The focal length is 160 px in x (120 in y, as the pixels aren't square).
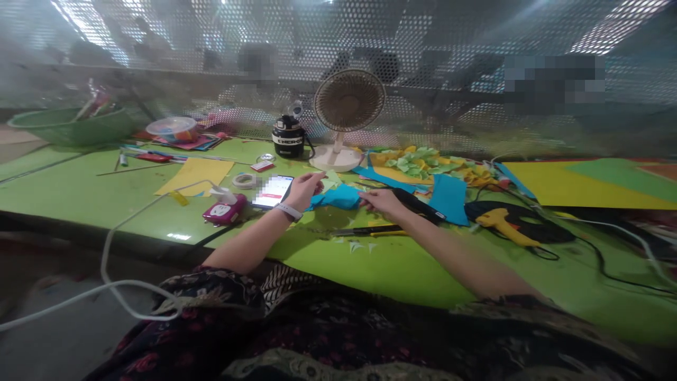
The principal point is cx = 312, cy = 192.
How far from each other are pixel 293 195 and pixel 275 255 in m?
0.158

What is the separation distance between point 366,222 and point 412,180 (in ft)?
0.946

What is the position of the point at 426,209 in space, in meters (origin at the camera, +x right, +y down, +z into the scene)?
(0.276, 0.056, 0.398)

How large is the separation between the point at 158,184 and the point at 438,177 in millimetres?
840

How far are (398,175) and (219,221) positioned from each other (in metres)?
0.551

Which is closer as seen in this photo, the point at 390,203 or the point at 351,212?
the point at 390,203

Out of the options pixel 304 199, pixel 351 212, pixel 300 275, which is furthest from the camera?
pixel 300 275

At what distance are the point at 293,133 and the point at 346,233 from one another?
0.452 metres

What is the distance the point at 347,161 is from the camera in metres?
0.580

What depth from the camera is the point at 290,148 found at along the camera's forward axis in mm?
606

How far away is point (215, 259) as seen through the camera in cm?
26.1

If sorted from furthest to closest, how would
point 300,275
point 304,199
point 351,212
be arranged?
point 300,275 > point 351,212 > point 304,199

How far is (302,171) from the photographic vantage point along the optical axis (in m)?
0.566

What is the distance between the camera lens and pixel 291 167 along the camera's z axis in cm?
58.1

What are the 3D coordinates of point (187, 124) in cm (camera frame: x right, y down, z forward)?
(-48.5, -35.1, 63.7)

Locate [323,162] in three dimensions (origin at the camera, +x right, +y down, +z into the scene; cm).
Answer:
(3.6, -13.3, 56.2)

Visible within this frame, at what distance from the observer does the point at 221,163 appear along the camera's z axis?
0.573 metres

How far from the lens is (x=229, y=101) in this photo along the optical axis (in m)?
1.139

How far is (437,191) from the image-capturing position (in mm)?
473

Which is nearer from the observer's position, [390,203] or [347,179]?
[390,203]

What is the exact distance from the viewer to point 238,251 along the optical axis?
0.272m

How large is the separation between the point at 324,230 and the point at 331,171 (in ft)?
0.785
